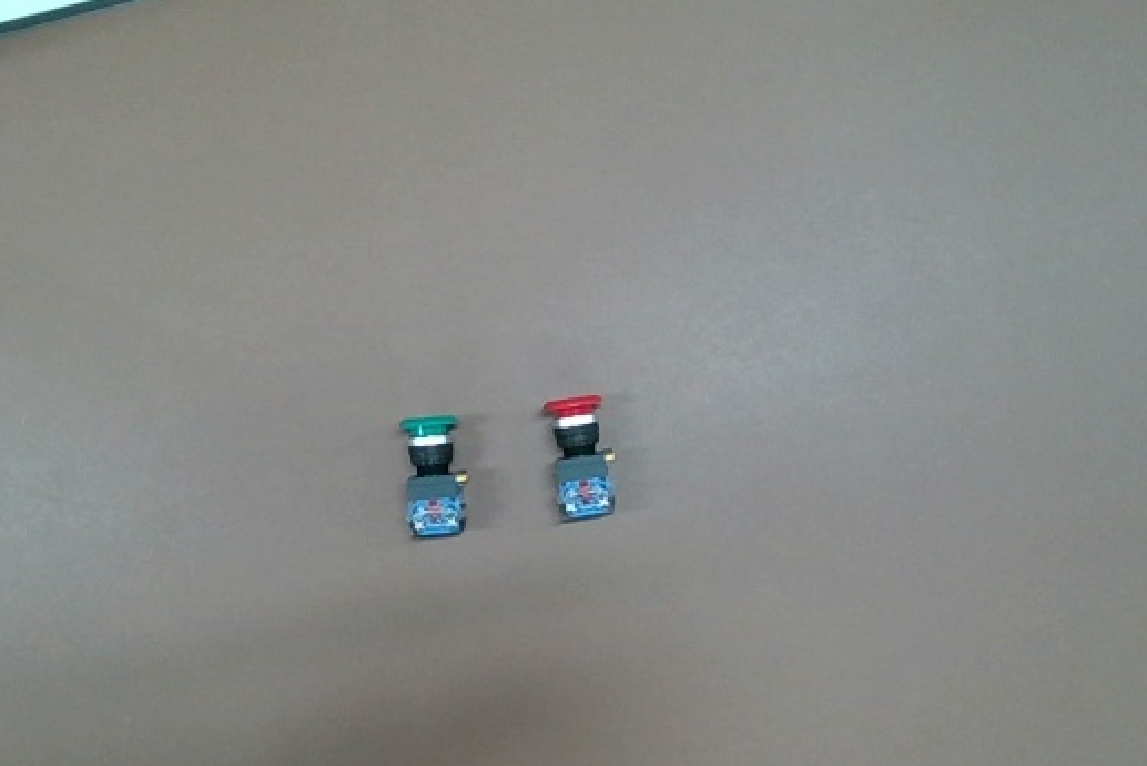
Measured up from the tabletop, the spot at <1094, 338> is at 0.0 cm.
